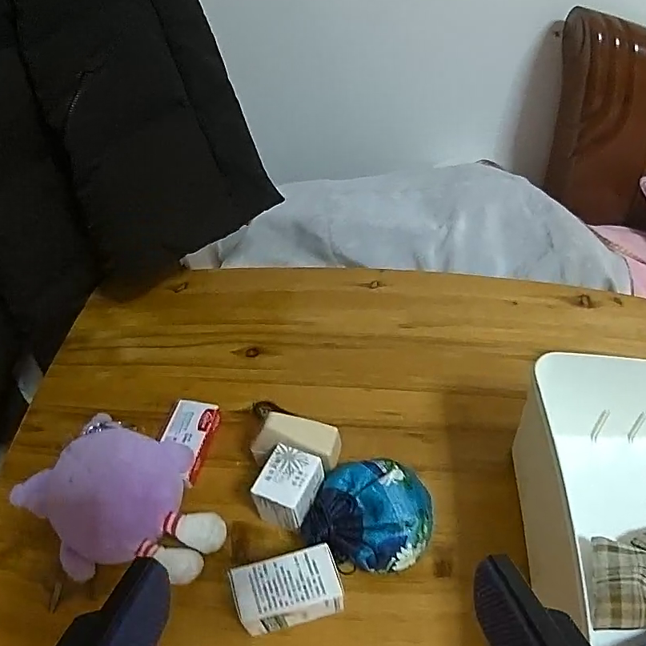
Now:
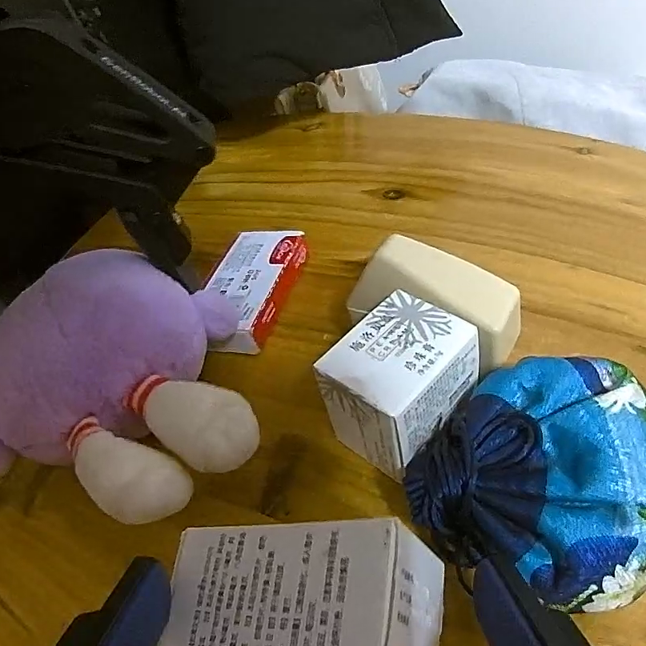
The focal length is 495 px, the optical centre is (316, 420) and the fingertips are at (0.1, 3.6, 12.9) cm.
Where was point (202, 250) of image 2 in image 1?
[142, 410]
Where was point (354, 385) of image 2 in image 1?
[271, 497]
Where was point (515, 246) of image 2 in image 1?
[333, 382]
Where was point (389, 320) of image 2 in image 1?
[279, 461]
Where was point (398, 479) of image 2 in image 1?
[297, 533]
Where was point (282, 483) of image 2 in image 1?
[241, 545]
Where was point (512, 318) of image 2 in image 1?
[335, 444]
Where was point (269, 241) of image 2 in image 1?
[196, 411]
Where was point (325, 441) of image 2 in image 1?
[256, 521]
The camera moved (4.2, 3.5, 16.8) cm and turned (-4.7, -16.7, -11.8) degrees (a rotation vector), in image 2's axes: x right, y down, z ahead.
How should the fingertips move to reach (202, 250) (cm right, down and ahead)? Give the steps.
Match in image 1: (142, 410)
Lens distortion: too large to triangulate
Depth by eye ≈ 28.3 cm
Right of the camera ≈ -6.9 cm
Down from the camera ≈ -10.4 cm
From the fingertips = (right, down, depth) - fingertips = (-6.9, -10.4, 28.3) - (0.1, 3.6, 12.9) = (-7.0, -14.0, 15.4) cm
Between the fingers? no
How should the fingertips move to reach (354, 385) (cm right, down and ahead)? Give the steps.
Match in image 1: (271, 497)
Lens distortion: small
Corrected for the turn = (271, 497) rotated by (4.7, 16.7, 11.8) degrees = (405, 461)
Parallax in y = 461 - 385 = 76 px
Pixels from centre = 461 - 420 = 41 px
Depth = (focal length * move down - pixels from centre * move ahead) / parallax = (495 * 3.5 - 41 * 16.8) / 76 = (1732.5 - 688.8) / 76 = 1043.7 / 76 = 13.7 cm
Right of the camera = (x - centre x) * depth / focal length = (354 - 316) * 13.7 / 495 = 1.1 cm
Down from the camera = (y - centre y) * depth / focal length = (385 - 420) * 13.7 / 495 = -1.0 cm
From the fingertips = (right, down, depth) - fingertips = (1.1, -1.0, 13.7) - (0.1, 3.6, 12.9) = (1.0, -4.6, 0.8) cm
Between the fingers? no
